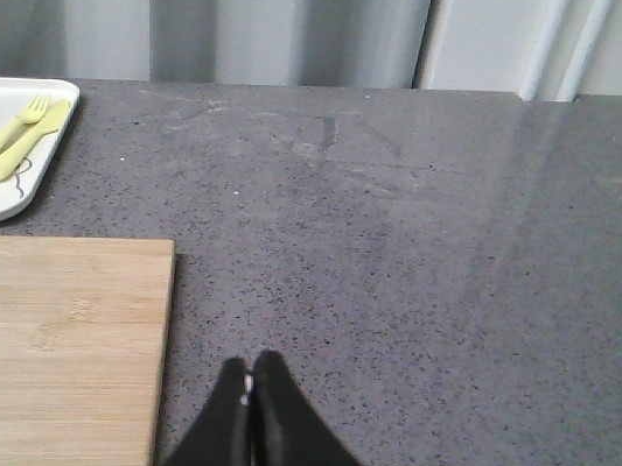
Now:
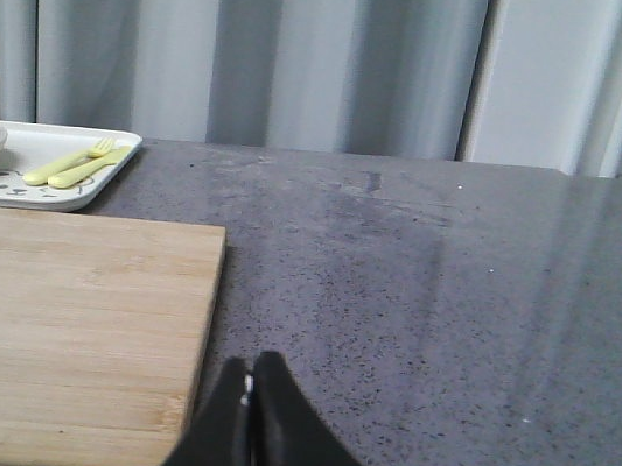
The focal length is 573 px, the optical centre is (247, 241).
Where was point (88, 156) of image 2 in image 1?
[22, 124]
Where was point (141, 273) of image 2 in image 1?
[89, 325]
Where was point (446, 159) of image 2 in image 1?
[404, 85]
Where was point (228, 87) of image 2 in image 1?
[169, 17]
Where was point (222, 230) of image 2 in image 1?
[170, 245]
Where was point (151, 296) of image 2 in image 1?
[100, 361]
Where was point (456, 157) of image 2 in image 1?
[415, 81]
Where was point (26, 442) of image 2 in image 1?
out of view
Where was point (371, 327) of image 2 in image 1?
[318, 362]
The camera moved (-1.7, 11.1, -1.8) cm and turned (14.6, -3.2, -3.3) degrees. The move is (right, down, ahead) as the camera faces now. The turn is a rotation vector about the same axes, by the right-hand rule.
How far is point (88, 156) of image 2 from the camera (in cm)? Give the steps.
Same point in image 1: (22, 124)
Lens distortion: small
Corrected for the turn = (22, 124) rotated by (-14.6, 3.2, 3.3) degrees = (65, 261)
Shift in y = 261 − 156 = 105 px
Pixels from centre = 261 − 241 = 20 px
Depth = (focal length × move down − pixels from centre × move ahead) / shift = (573 × 11.1 − 20 × (-1.8)) / 105 = (6360.3 − (-36)) / 105 = 6396.3 / 105 = 60.9 cm
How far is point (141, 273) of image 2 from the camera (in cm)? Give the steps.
Same point in image 1: (89, 325)
Lens distortion: small
Corrected for the turn = (89, 325) rotated by (-14.6, 3.2, 3.3) degrees = (104, 472)
Shift in y = 472 − 273 = 199 px
Pixels from centre = 472 − 241 = 231 px
Depth = (focal length × move down − pixels from centre × move ahead) / shift = (573 × 11.1 − 231 × (-1.8)) / 199 = (6360.3 − (-415.8)) / 199 = 6776.1 / 199 = 34.1 cm
